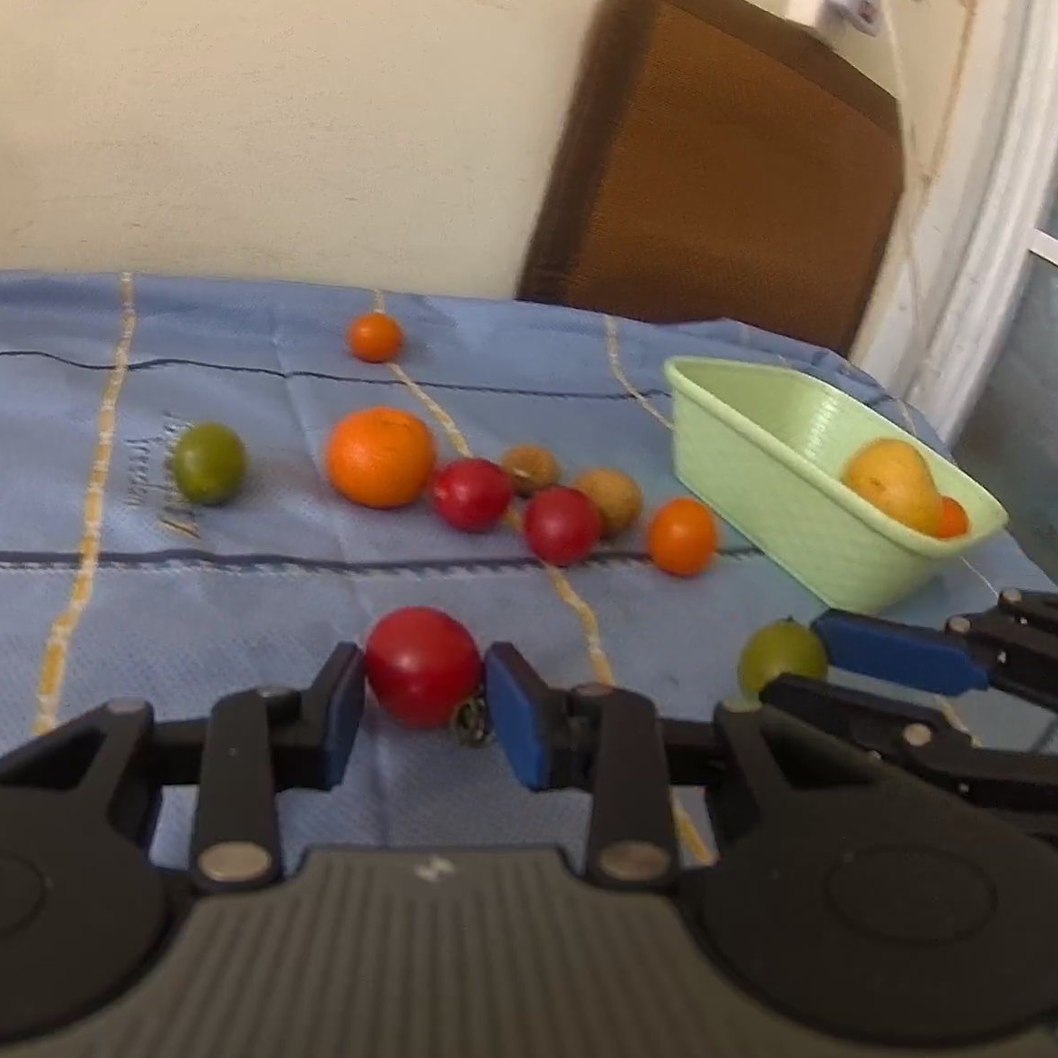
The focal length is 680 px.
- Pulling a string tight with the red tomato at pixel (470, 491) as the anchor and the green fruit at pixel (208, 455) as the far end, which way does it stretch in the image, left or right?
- left
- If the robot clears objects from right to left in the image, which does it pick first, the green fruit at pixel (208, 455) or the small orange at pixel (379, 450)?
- the small orange
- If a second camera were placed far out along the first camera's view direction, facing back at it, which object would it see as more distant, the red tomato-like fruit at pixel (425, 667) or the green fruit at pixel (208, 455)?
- the red tomato-like fruit
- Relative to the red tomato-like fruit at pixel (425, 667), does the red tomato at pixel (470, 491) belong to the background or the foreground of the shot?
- the background
